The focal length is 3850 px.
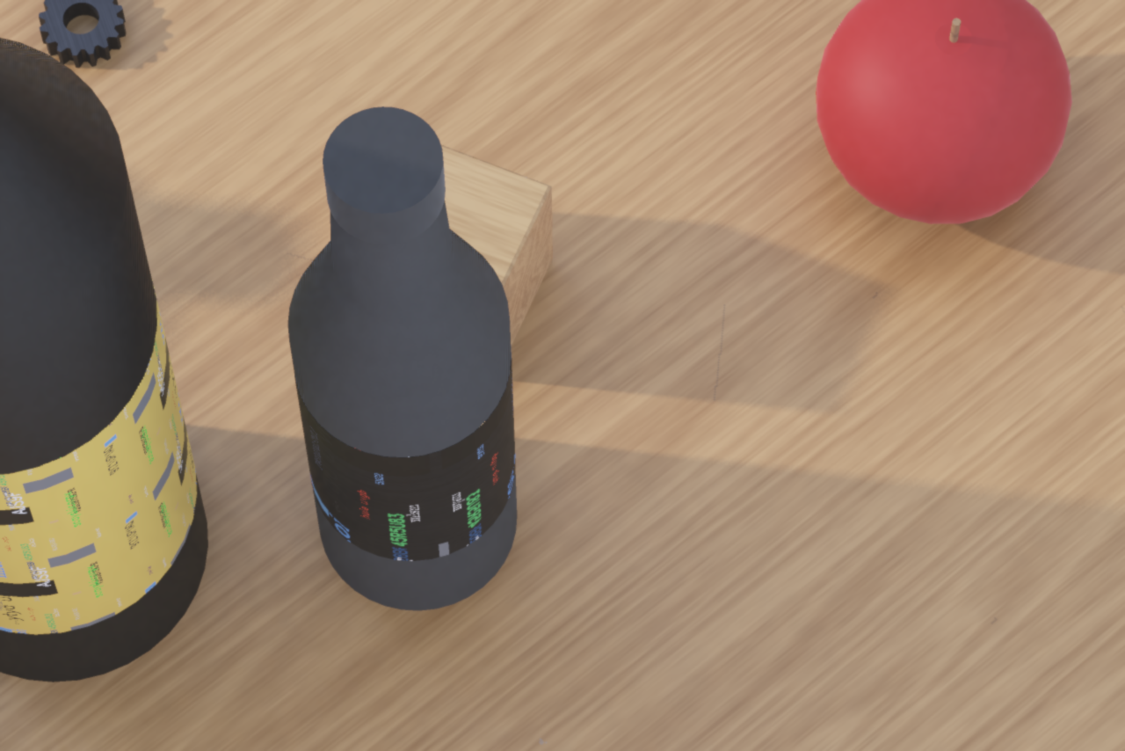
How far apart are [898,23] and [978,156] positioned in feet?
0.15

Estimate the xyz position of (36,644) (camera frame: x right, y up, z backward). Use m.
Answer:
(-0.152, -0.078, -1.114)

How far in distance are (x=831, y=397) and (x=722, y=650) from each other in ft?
0.29

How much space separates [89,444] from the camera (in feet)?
3.31

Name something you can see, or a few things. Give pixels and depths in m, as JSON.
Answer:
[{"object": "gear", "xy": [84, 42], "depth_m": 1.224}]

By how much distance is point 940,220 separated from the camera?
117.6 cm

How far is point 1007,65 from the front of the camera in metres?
1.15

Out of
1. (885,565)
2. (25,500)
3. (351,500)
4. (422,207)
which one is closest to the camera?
(422,207)

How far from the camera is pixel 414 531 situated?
3.594ft

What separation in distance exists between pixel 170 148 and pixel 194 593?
0.15m

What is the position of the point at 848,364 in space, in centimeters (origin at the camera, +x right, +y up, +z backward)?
(8.8, 0.3, -118.5)

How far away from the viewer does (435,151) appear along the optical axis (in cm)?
95.5

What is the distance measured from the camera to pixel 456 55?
4.040ft

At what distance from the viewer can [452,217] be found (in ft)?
3.77

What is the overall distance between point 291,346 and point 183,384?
154 millimetres

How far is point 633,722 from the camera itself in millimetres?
1137

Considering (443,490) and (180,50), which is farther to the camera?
(180,50)

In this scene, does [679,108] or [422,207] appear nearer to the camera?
[422,207]
